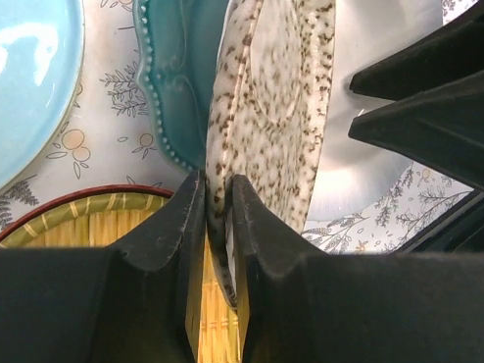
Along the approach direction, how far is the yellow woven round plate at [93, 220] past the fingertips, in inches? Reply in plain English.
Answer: The fingertips would come level with the yellow woven round plate at [93, 220] after a forward move of 0.7 in.
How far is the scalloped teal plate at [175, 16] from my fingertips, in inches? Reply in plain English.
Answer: The gap from the gripper tips to the scalloped teal plate at [175, 16] is around 3.6 in.
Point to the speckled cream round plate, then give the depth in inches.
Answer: [278, 94], 7.4 in
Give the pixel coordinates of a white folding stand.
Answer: I can't answer that: there isn't a white folding stand in the photo.
